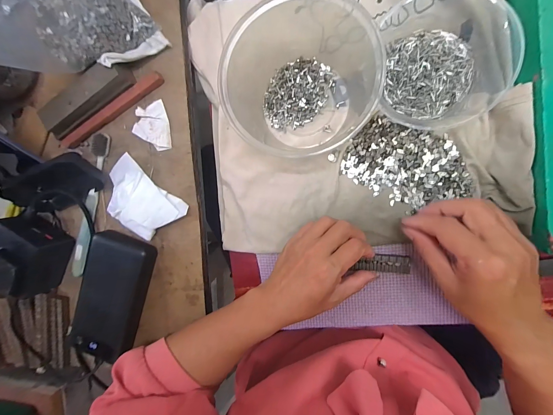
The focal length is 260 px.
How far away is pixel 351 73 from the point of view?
11.22 inches

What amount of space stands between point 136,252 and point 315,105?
0.873ft

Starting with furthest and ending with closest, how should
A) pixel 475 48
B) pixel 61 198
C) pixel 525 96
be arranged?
1. pixel 61 198
2. pixel 475 48
3. pixel 525 96

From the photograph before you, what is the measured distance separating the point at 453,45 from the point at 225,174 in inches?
10.59

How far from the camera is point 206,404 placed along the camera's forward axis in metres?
0.240

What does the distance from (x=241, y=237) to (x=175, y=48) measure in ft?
0.742

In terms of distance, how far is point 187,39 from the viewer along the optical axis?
29.4cm

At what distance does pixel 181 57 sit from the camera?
0.932 ft

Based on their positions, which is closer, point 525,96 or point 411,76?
point 525,96

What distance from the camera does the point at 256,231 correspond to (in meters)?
0.315

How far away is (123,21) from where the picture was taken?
0.259 metres

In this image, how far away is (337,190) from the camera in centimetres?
29.2

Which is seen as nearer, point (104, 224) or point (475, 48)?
point (475, 48)

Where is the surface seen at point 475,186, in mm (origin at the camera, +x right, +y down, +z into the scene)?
(199, -21, 257)

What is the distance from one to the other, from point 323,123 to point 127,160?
0.230 meters

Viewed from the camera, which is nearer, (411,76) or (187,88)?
(411,76)

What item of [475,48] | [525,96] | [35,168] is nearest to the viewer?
[525,96]

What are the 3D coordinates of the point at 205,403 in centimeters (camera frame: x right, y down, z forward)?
(-6.6, 18.4, 24.1)

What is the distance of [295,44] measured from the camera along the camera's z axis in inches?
11.59

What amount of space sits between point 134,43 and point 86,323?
0.328 metres

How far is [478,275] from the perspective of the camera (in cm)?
19.2

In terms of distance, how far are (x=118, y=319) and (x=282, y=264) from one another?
0.685 feet

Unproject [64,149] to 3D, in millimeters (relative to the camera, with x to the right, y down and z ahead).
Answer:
(-260, -71, 315)
